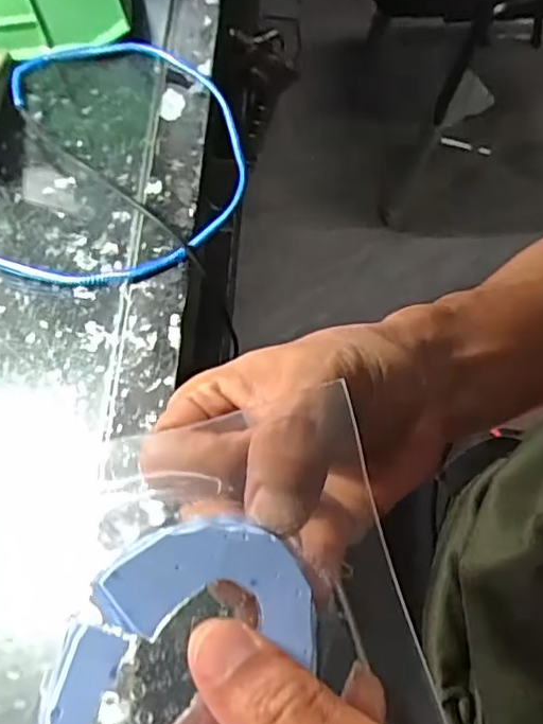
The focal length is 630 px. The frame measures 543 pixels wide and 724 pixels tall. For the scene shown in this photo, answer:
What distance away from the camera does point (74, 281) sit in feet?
1.183

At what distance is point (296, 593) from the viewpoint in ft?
0.511

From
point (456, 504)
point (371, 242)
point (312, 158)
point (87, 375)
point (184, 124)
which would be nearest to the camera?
point (87, 375)

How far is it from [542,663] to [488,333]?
0.186 m

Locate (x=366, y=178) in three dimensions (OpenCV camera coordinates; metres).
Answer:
(0.218, -0.413, 1.496)

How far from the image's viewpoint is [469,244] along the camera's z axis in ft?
4.365

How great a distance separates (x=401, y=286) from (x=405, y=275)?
26 mm

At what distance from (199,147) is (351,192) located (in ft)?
3.811

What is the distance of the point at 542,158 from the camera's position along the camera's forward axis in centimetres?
149.6

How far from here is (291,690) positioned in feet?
0.412

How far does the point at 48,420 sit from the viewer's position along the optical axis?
12.93 inches

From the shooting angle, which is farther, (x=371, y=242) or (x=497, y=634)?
(x=371, y=242)

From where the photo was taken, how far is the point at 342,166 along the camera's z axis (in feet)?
4.799

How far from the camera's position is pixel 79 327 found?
0.352 meters

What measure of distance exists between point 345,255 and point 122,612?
1.212 metres

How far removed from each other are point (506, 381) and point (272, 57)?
0.461m

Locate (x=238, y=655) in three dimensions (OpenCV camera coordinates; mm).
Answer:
(-8, 66, 135)

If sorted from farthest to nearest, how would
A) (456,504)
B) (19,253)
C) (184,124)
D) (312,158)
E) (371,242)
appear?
(312,158) > (371,242) > (456,504) > (184,124) > (19,253)

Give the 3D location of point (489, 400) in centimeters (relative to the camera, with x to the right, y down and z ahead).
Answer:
(9.4, 1.7, 26.8)

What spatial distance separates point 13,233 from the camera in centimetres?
38.7

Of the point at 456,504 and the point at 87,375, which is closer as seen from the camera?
the point at 87,375

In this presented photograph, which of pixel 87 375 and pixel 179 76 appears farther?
pixel 179 76

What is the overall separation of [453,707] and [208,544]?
0.345 metres
